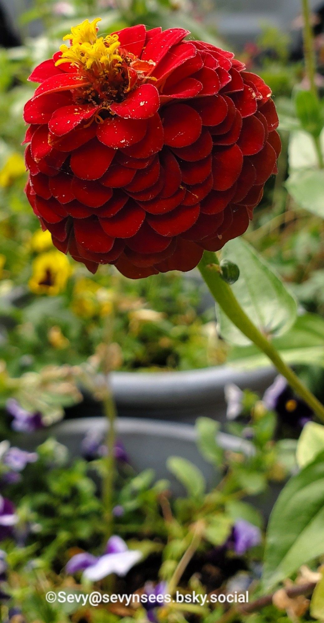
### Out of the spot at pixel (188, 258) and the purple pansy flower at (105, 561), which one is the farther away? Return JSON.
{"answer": "purple pansy flower at (105, 561)"}

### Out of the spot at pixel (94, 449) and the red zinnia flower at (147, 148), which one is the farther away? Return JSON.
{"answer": "spot at pixel (94, 449)"}

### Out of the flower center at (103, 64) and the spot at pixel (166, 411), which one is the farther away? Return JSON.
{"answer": "spot at pixel (166, 411)"}

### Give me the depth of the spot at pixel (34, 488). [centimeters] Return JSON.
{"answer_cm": 46.3}

